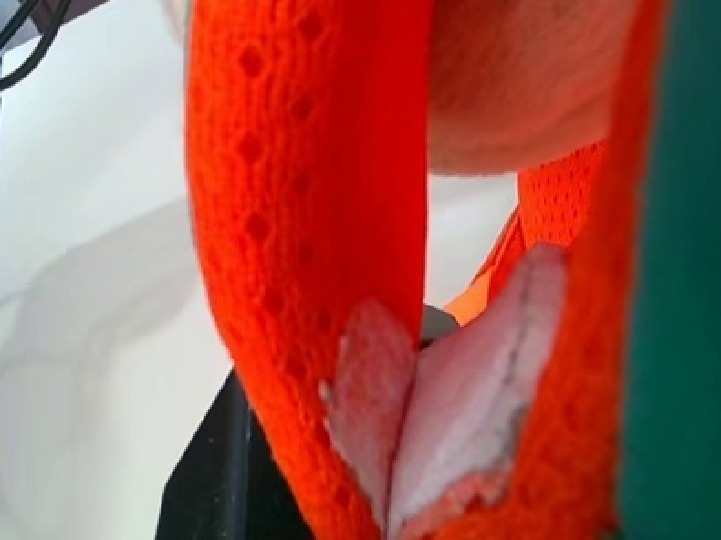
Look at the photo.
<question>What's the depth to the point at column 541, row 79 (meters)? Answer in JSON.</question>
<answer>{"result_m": 0.074}</answer>
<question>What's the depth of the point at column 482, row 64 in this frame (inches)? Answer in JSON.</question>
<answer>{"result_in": 2.8}</answer>
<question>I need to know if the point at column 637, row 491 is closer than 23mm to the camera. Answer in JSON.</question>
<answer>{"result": false}</answer>
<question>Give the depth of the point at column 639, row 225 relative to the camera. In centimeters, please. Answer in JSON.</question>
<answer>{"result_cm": 5.1}</answer>
